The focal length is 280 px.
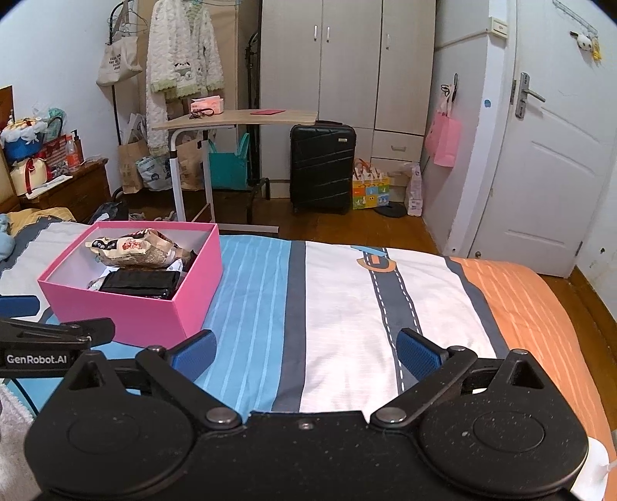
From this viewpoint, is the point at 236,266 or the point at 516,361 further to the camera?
the point at 236,266

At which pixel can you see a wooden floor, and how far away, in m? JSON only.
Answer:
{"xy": [324, 224], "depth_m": 1.607}

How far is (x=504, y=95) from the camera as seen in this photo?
0.847 m

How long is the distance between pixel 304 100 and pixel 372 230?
2.835 feet

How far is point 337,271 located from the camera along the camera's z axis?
21.74 inches

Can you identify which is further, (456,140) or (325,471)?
(456,140)

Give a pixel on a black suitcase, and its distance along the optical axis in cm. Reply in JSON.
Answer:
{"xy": [321, 168], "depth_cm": 152.8}

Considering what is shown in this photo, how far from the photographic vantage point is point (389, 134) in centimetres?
160.8

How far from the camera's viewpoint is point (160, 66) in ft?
3.242

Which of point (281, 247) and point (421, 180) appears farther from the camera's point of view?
point (421, 180)

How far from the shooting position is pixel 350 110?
1.526m

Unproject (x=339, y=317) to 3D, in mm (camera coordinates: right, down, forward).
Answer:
(55, 80, 449)

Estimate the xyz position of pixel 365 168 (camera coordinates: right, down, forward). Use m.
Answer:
(0.382, -0.618, 1.708)

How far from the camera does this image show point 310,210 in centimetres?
172.6

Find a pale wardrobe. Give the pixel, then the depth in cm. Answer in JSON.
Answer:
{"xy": [347, 76], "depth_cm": 139.9}

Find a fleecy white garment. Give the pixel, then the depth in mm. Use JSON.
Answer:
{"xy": [180, 65], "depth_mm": 1078}

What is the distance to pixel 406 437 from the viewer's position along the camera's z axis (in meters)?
0.050

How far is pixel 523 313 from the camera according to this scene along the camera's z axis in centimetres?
42.8

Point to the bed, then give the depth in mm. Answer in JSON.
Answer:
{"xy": [347, 292], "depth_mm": 500}

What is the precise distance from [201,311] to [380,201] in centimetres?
157.8

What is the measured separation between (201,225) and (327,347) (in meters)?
0.297

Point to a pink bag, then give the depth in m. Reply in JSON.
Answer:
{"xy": [445, 140], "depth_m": 1.196}

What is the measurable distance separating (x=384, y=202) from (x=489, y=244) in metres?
0.749
